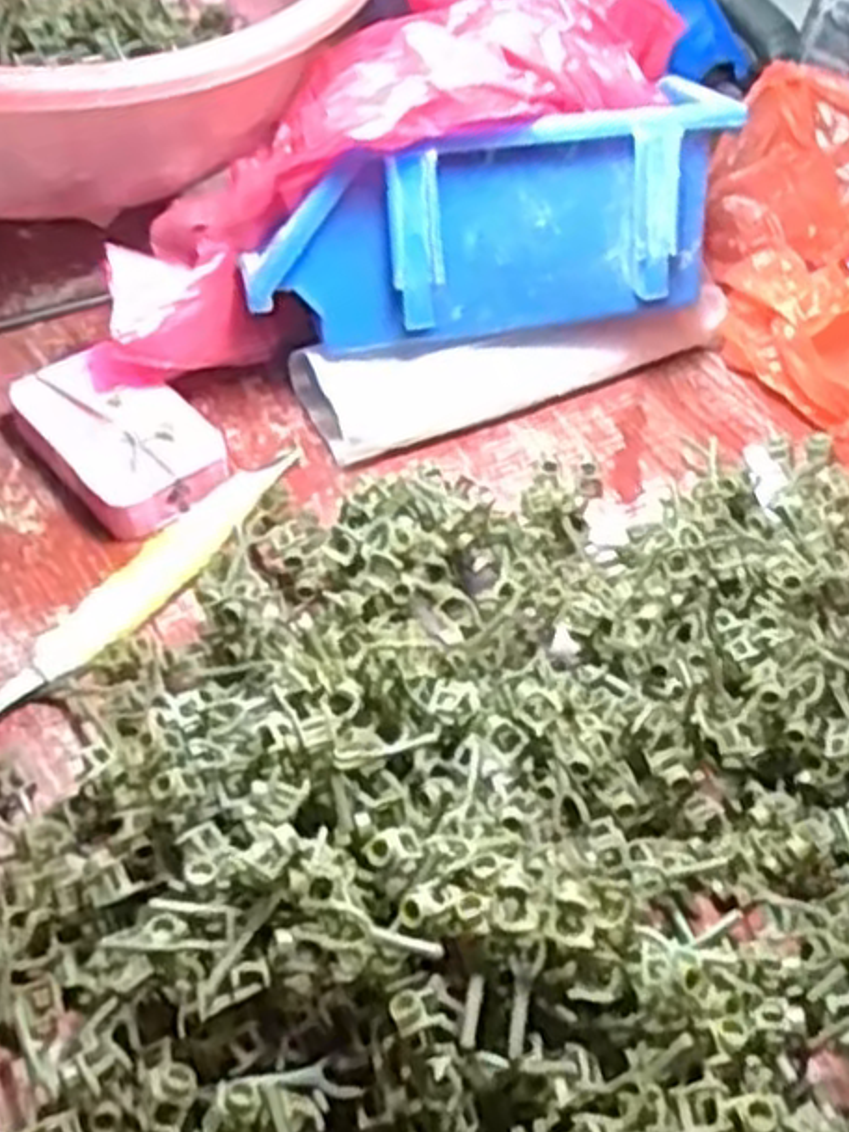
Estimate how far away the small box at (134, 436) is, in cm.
41.5
